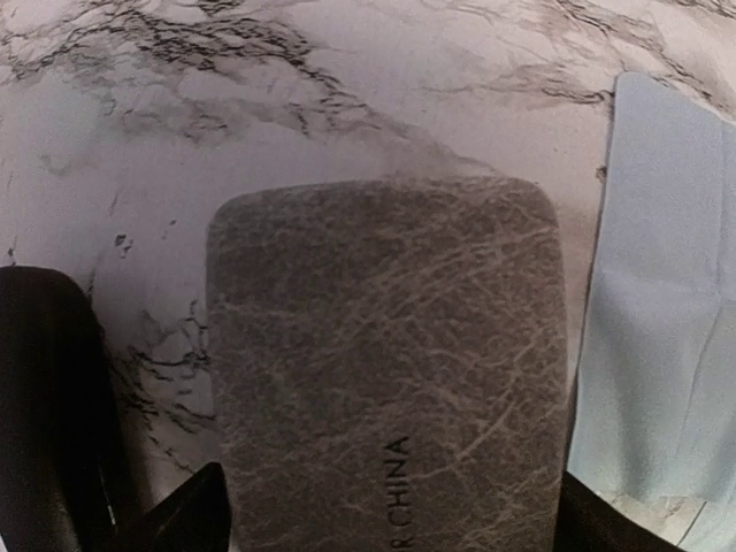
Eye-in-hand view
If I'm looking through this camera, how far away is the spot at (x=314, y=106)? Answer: about 10.0cm
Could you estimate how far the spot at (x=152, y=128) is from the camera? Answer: about 10.2cm
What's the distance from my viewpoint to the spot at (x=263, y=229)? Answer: about 6.4cm
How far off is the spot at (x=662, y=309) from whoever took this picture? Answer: about 9.3cm
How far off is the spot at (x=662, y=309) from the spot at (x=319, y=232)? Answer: about 10.0cm
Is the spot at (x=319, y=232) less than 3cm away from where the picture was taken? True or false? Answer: false
